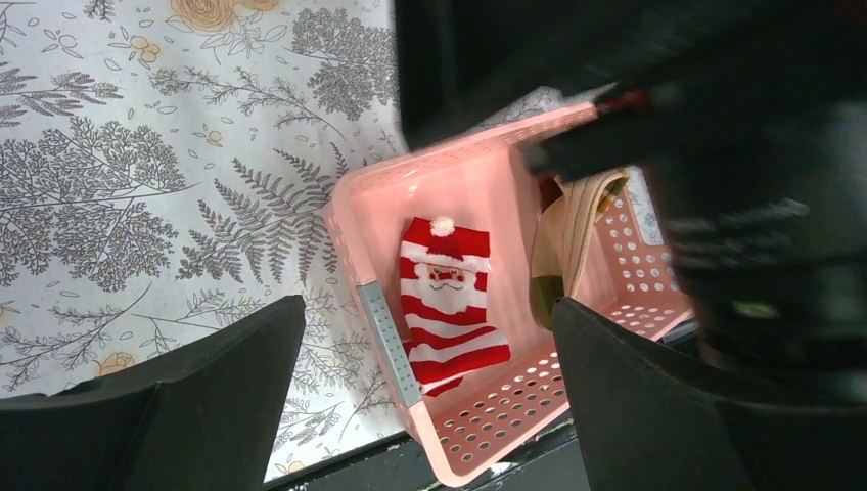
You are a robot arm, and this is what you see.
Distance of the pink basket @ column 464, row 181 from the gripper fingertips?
25.4 cm.
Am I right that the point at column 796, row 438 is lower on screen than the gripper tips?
Yes.
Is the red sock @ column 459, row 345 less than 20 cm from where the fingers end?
Yes.
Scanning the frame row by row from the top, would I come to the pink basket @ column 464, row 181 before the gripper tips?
Yes.
